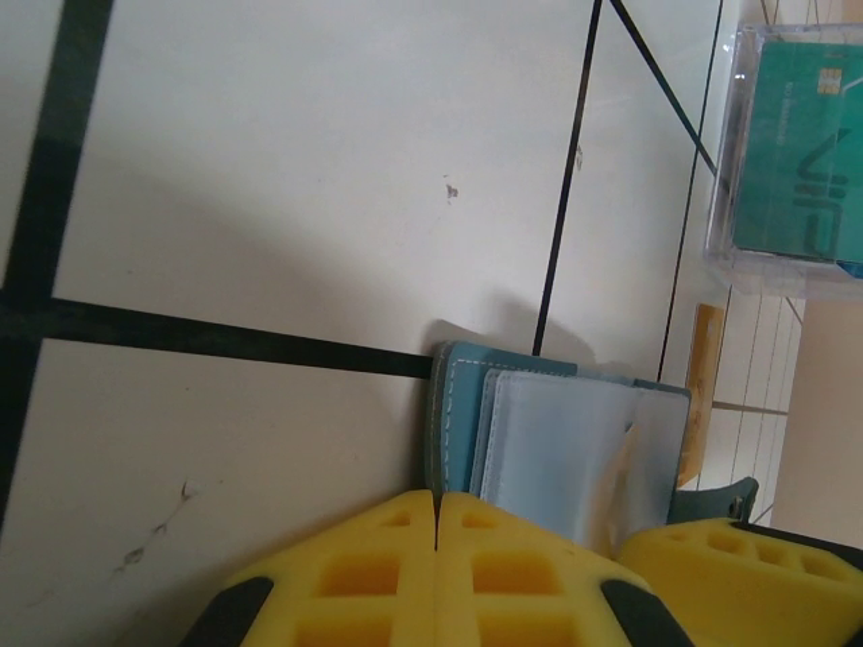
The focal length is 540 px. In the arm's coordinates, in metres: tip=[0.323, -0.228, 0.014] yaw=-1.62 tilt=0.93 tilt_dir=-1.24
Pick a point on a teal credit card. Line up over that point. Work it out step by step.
Teal credit card: at (798, 209)
Where the gripper would land: (410, 510)
Offset right in the picture: about 0.189 m
Offset up in the picture: about 0.062 m
Picture right, in the arm's axes = (cos(yaw), sin(yaw)) = (cos(-1.62), sin(-1.62)) = (-0.049, -0.999)
Picture up, in the arm's axes = (-sin(yaw), cos(yaw)) = (0.999, -0.049)
Move = offset right * picture right + offset up * picture up = 0.189 * (-0.049, -0.999) + 0.062 * (0.999, -0.049) = (0.053, -0.192) m
New position = tip + move = (0.323, -0.228) + (0.053, -0.192) = (0.376, -0.420) m
Distance to move = sqrt(0.053^2 + (-0.192)^2) = 0.199 m
Already lined up (within 0.02 m)? 0.199 >= 0.02, so no
